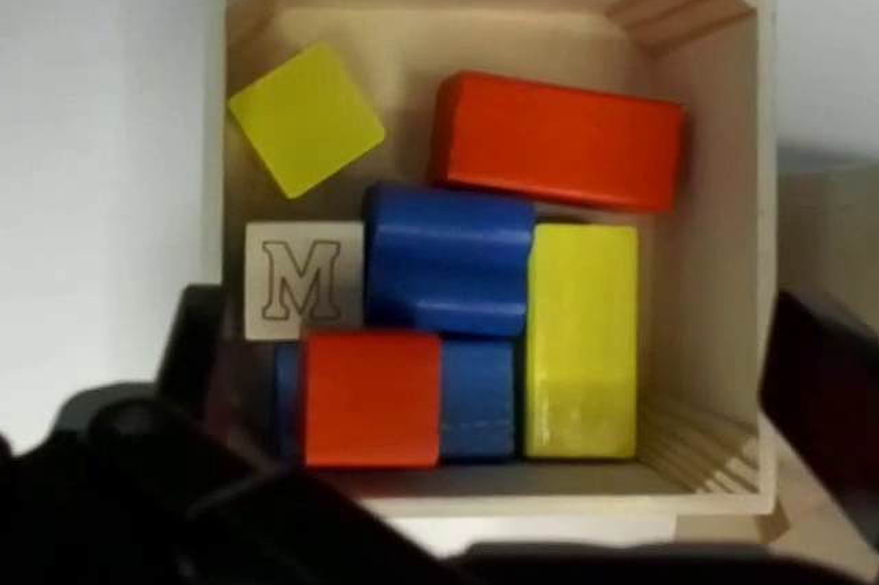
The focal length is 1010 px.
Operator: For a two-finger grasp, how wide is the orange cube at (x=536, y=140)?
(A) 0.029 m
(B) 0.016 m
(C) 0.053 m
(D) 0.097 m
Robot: (A)
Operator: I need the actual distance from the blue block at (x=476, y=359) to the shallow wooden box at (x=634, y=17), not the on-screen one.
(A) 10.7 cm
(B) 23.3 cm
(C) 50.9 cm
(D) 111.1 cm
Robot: (A)
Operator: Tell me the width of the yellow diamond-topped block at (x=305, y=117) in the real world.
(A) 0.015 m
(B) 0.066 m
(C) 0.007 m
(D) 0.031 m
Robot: (D)
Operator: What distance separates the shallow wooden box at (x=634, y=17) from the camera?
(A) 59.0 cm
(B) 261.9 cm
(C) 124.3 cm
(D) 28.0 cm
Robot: (D)
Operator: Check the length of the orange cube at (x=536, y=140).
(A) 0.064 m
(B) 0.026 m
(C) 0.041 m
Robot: (A)
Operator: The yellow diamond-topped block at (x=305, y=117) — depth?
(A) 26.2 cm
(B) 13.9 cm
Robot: (A)
